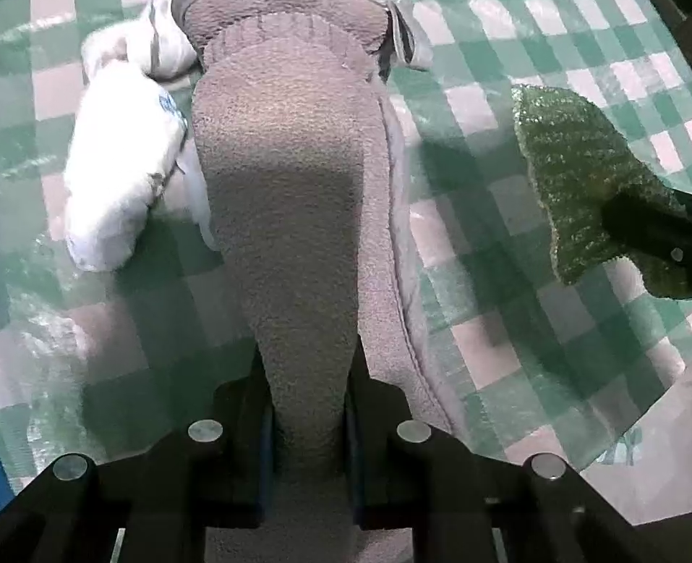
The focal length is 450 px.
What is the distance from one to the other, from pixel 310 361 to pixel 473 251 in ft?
0.544

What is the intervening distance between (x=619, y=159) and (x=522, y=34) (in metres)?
0.193

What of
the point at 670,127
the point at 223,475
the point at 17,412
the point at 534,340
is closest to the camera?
the point at 223,475

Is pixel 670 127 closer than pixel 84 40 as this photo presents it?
No

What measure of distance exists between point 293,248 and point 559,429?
0.188 m

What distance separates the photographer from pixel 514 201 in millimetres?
252

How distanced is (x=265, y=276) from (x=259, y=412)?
0.097 feet

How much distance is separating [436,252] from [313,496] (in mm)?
158

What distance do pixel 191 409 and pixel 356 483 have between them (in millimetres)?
131

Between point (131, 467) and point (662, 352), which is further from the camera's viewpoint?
point (662, 352)

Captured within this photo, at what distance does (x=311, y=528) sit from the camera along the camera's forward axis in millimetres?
104

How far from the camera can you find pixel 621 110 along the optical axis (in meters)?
0.288

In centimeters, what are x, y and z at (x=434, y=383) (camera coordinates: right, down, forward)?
(3.1, 3.6, 14.9)

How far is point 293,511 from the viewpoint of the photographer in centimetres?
10.2

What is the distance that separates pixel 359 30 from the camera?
0.124 m

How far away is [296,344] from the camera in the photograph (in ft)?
0.313

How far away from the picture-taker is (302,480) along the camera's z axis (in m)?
0.101

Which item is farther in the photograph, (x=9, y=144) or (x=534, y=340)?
(x=534, y=340)

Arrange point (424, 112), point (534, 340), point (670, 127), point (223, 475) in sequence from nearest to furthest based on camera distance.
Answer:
point (223, 475) < point (534, 340) < point (424, 112) < point (670, 127)

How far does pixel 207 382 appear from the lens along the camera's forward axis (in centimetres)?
19.0

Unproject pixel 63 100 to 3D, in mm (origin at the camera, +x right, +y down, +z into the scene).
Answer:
(-149, -93, 185)

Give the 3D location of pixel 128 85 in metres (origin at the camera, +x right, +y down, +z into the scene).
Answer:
(-0.097, -0.086, 0.166)

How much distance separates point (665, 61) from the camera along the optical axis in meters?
0.299
